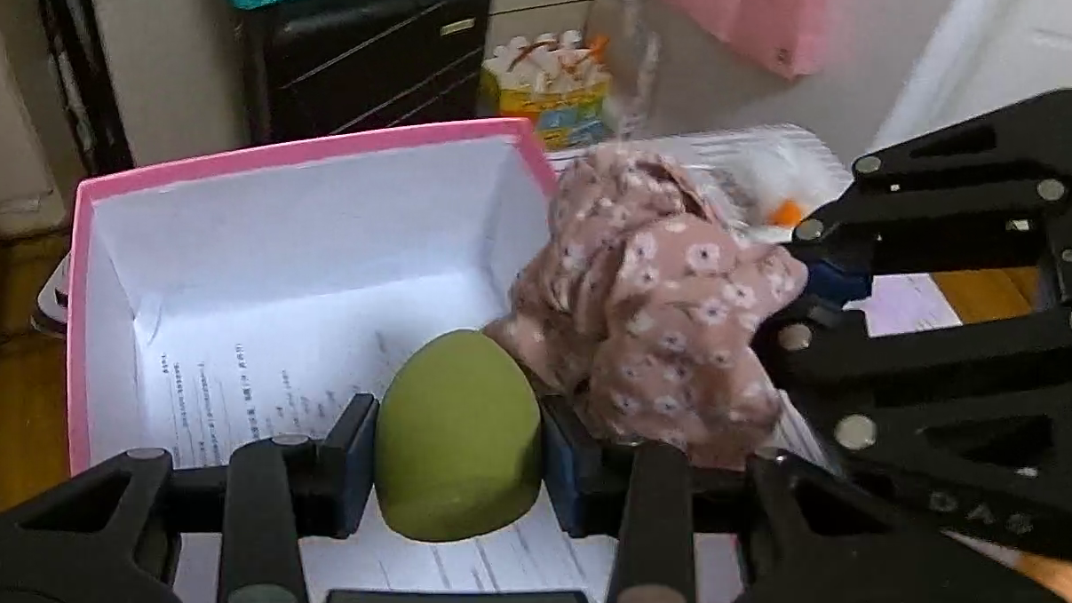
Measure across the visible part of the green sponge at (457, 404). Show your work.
Physical span: about 4.9 cm
Endpoints: (457, 330), (457, 540)
Span in pixels = 540 - 330 = 210 px
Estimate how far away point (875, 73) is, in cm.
83.0
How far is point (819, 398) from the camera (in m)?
0.11
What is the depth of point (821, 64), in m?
0.92
